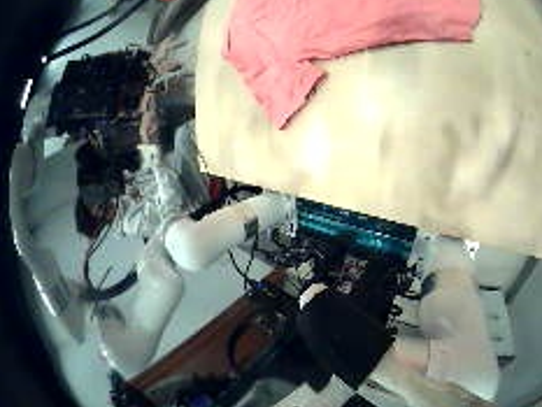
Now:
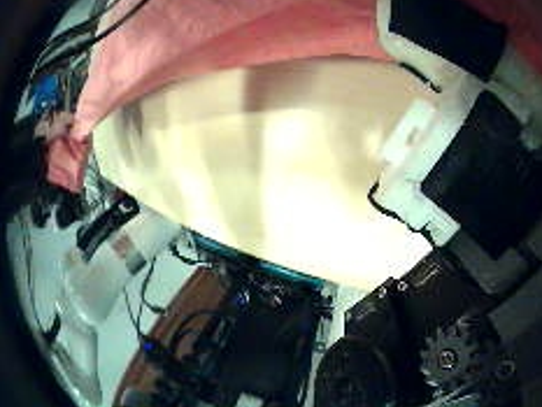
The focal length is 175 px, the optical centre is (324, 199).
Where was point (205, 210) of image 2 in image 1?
[337, 180]
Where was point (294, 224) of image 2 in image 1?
[405, 179]
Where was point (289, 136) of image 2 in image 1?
[407, 126]
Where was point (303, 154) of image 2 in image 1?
[414, 135]
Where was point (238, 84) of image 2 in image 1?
[379, 101]
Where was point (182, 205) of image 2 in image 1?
[314, 181]
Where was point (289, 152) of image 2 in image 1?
[407, 134]
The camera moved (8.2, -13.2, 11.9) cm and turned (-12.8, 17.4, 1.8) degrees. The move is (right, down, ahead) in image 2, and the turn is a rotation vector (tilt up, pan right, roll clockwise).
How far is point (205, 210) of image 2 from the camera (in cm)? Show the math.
Match in image 1: (337, 180)
Lens distortion: too large to triangulate
Depth by eye ≈ 21.4 cm
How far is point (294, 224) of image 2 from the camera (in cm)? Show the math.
Match in image 1: (405, 179)
Lens distortion: too large to triangulate
Depth by eye ≈ 18.5 cm
